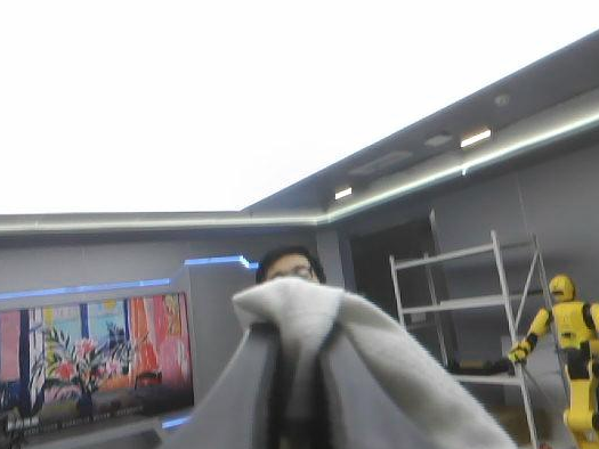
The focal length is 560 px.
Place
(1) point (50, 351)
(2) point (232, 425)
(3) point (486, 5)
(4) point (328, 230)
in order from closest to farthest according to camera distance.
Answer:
(2) point (232, 425)
(3) point (486, 5)
(1) point (50, 351)
(4) point (328, 230)

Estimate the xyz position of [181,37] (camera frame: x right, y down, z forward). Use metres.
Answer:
(-0.433, -0.694, 2.072)

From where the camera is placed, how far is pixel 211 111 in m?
2.686

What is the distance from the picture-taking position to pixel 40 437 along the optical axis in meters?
4.007

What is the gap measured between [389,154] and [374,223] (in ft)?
5.575

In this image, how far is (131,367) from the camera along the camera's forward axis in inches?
179.81

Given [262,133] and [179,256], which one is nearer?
[262,133]

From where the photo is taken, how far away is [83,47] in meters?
2.088

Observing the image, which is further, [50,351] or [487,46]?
[50,351]

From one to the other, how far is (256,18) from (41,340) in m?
3.383

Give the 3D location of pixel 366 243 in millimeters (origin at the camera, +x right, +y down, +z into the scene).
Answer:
(716, 200, 6009)

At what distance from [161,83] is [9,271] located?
9.585 ft

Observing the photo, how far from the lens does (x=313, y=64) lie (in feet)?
7.553

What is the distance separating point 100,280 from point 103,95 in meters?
2.748

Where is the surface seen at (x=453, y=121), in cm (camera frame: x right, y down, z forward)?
(103.1, -69.3, 378.6)

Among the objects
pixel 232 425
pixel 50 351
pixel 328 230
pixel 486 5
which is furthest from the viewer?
pixel 328 230

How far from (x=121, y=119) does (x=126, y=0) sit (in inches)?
35.85

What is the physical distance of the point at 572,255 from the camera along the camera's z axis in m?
4.383

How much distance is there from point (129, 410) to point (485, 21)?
3.795 metres

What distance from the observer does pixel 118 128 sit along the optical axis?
2784mm

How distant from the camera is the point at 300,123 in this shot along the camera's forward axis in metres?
2.872

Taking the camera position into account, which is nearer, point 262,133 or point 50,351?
point 262,133

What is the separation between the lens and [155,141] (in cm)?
297.9
